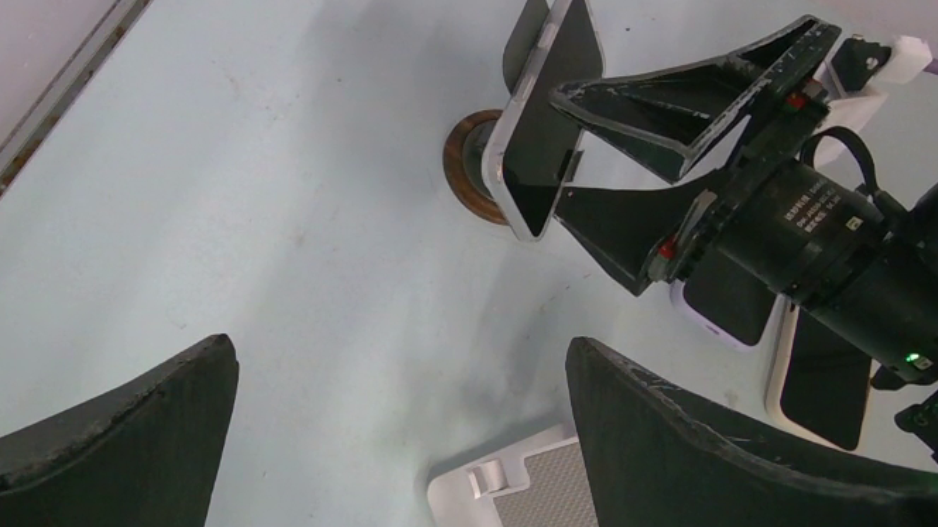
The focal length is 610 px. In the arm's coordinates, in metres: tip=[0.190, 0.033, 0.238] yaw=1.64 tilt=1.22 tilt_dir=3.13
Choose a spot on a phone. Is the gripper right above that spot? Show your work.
Phone: at (531, 146)
Where the gripper would land: (319, 435)
Error right in the image: about 0.103 m
Error up in the image: about 0.149 m
Image right, in the arm's axes = (cos(yaw), sin(yaw)) = (cos(1.64), sin(1.64)) = (-0.069, 0.998)
Image up, in the arm's axes = (-sin(yaw), cos(yaw)) = (-0.998, -0.069)
Move = error right * image right + error up * image up = 0.103 * (-0.069, 0.998) + 0.149 * (-0.998, -0.069) = (-0.156, 0.093) m
Goal = tip + move = (0.190, 0.033) + (-0.156, 0.093) = (0.034, 0.126) m
Length of the move = sqrt((-0.156)^2 + 0.093^2) = 0.182 m
Lined up (within 0.02 m)? 0.182 >= 0.02, so no
